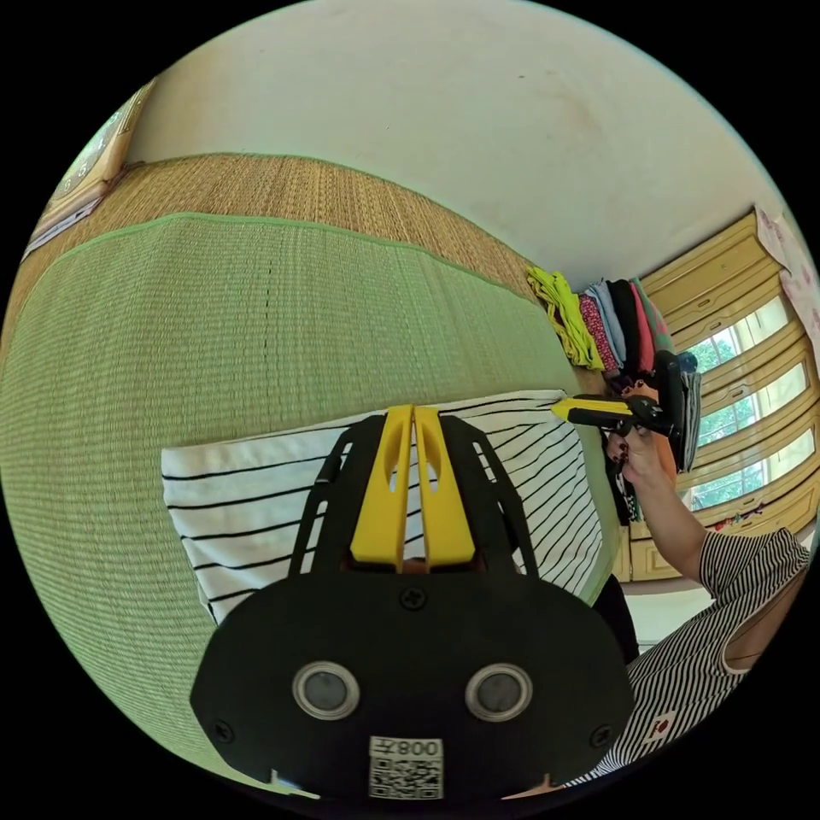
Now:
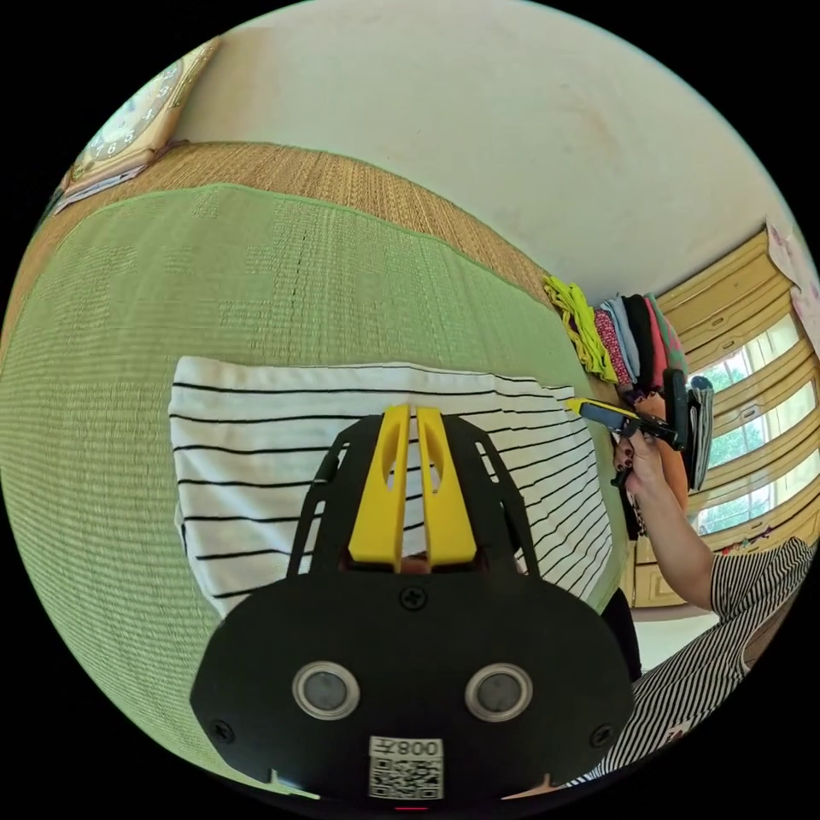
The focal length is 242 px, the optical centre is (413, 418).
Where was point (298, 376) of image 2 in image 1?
[282, 446]
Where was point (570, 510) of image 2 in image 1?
[561, 514]
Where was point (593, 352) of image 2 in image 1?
[579, 345]
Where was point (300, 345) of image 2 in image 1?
[279, 406]
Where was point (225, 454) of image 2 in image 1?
[228, 539]
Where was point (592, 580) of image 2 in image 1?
[584, 576]
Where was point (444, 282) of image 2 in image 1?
[424, 298]
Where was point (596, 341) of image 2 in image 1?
[582, 331]
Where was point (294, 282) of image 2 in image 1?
[263, 330]
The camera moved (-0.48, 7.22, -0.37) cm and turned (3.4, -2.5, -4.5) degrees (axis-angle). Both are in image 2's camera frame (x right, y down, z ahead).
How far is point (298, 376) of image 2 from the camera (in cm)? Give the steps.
Same point in image 1: (282, 446)
Lens distortion: too large to triangulate
Depth by eye ≈ 22.7 cm
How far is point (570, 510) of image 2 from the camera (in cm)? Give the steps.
Same point in image 1: (561, 514)
Lens distortion: too large to triangulate
Depth by eye ≈ 39.4 cm
